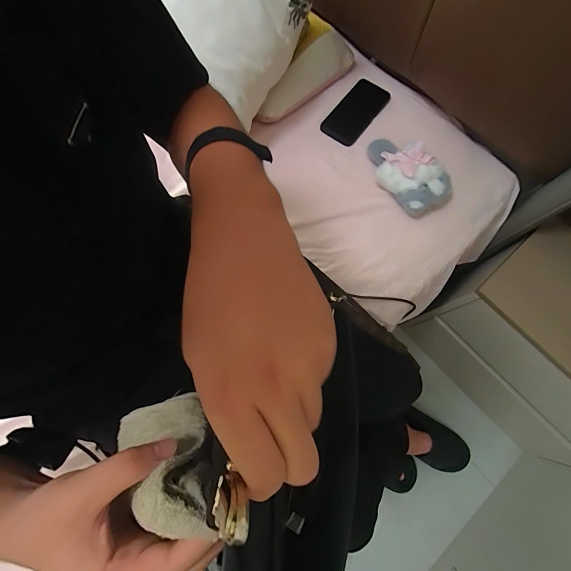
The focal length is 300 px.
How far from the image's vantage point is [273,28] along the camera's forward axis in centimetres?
48.6

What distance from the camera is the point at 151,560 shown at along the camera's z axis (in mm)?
181

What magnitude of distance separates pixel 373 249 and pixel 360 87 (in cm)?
38.5

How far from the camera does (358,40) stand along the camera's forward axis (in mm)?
689

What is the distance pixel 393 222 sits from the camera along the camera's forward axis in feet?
1.87

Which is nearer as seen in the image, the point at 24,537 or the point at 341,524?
the point at 24,537

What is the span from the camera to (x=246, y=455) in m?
0.13

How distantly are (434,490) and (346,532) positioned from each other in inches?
29.99

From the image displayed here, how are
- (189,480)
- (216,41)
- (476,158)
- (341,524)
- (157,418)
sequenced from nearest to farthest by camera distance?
(189,480) → (157,418) → (341,524) → (216,41) → (476,158)

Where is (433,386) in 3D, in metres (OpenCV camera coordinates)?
(0.509, 0.348, 1.044)

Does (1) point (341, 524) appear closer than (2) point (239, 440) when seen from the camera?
No

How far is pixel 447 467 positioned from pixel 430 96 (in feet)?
3.19

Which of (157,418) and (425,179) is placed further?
(425,179)

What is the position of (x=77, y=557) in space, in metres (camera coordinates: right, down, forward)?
(-0.120, 0.157, 0.175)

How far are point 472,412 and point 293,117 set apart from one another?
40.27 inches

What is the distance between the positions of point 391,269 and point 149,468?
0.48m

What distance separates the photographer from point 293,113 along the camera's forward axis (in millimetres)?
633

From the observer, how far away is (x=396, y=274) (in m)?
0.56

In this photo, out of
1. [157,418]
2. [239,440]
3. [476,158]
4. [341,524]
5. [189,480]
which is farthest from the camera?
[476,158]

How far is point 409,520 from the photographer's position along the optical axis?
831mm

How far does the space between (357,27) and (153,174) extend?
59.7 cm

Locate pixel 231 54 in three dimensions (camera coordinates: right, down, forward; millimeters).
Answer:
(-88, -374, 493)

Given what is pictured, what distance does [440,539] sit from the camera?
793mm
